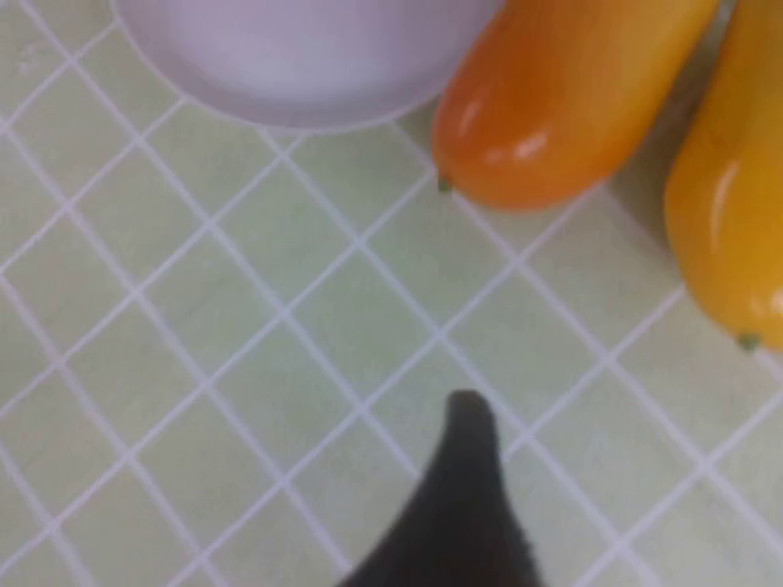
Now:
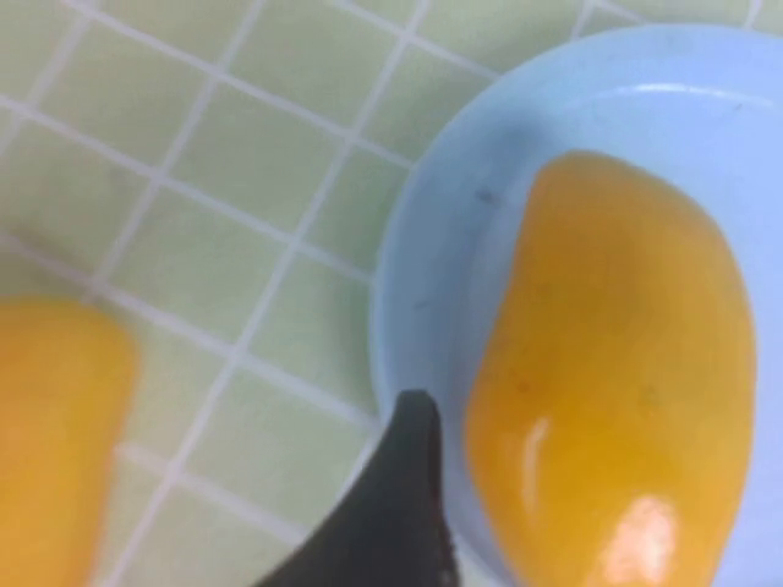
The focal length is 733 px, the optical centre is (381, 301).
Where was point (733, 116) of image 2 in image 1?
out of view
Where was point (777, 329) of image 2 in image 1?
out of view
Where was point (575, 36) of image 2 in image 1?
out of view
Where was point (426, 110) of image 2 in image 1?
out of view
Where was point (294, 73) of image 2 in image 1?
out of view
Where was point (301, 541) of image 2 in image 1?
on the gripper
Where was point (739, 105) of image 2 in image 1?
out of view
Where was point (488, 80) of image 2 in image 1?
out of view
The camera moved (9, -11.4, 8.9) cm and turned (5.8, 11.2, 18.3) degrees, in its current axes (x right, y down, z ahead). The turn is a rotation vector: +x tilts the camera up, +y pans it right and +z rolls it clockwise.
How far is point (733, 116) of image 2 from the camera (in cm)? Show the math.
In image 1: out of view, so can't triangulate
Depth ~ 22.6 cm
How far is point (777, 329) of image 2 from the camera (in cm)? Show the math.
In image 1: out of view, so can't triangulate
Depth ~ 21.8 cm
